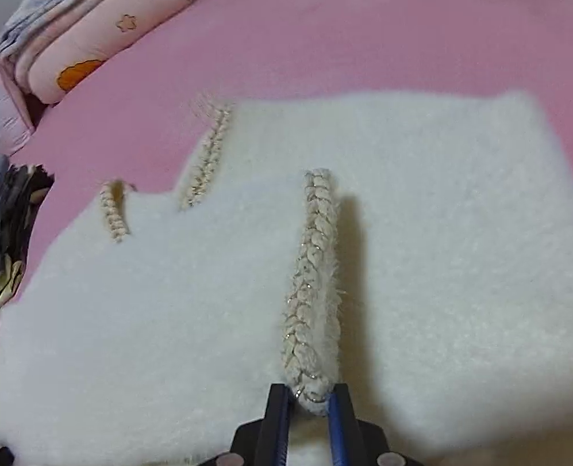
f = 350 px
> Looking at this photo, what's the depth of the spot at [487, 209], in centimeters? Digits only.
15.4
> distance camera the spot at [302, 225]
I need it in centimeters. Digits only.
19.3
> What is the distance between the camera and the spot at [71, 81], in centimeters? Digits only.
98.0
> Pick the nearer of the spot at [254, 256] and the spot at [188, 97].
spot at [254, 256]
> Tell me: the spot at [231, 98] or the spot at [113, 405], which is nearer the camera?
spot at [113, 405]
